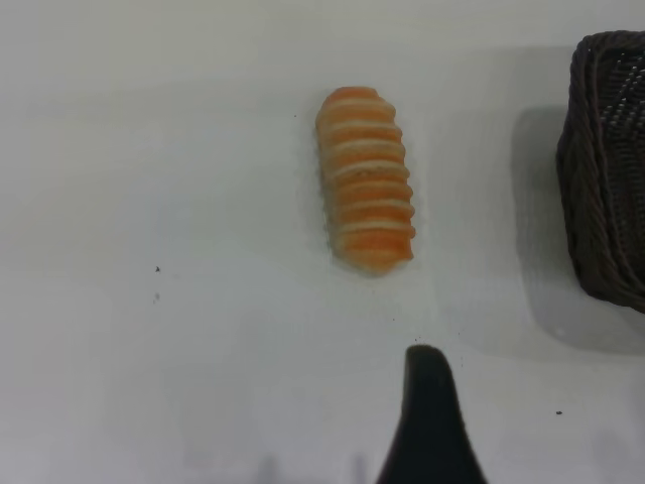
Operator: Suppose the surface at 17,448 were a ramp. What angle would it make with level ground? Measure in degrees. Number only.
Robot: 0
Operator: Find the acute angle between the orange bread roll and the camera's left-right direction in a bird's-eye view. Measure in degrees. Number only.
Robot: 84
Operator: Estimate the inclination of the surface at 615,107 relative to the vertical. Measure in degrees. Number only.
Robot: 22
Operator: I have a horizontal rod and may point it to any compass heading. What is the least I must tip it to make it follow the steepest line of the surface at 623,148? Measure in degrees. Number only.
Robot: 6
